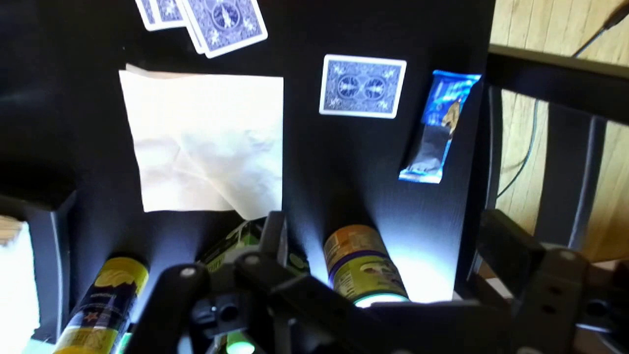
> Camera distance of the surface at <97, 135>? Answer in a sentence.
The surface at <97, 135> appears at a camera distance of 384 mm.
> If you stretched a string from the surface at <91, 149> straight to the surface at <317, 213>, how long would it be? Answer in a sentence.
The actual distance between the surface at <91, 149> and the surface at <317, 213> is close to 267 mm.
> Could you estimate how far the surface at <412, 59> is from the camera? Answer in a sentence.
The surface at <412, 59> is at a depth of 384 mm.
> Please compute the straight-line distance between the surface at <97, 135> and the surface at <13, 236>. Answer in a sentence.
The distance of the surface at <97, 135> from the surface at <13, 236> is about 125 mm.
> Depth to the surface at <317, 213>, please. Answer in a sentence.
By my estimate, the surface at <317, 213> is 464 mm from the camera.
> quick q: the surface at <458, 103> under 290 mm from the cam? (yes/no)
no
